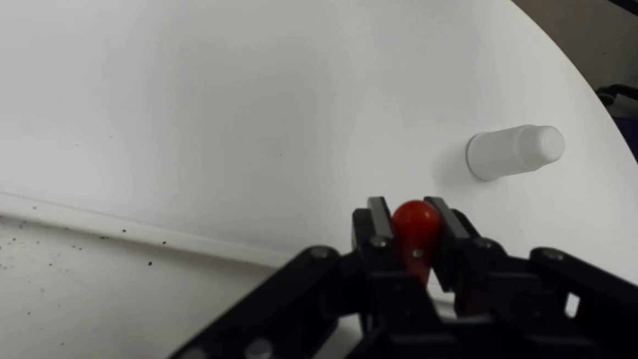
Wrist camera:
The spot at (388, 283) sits 4 inches from the camera.
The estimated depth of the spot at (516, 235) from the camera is 15 inches.
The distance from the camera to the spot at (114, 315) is 11 inches.
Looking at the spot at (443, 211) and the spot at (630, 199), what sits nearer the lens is the spot at (443, 211).
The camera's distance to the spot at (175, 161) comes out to 12 inches.
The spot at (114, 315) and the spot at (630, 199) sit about 19 inches from each other.
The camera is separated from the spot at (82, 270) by 11 inches.
